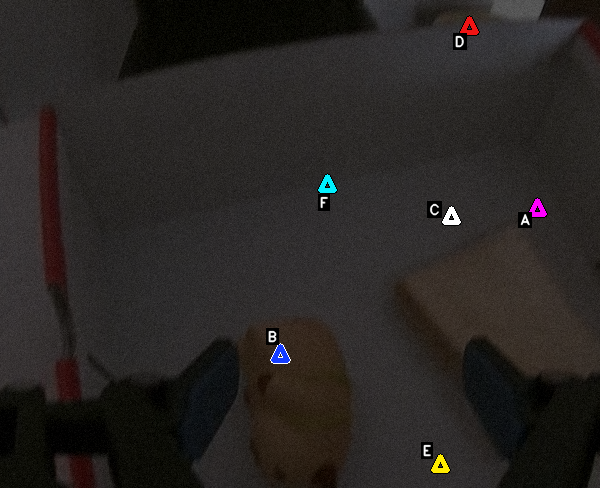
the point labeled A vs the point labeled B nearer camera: the point labeled B
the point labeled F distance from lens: 32.5 cm
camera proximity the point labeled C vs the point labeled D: the point labeled D
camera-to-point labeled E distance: 24.9 cm
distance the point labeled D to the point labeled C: 11.4 cm
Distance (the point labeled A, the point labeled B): 19.3 cm
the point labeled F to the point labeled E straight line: 16.8 cm
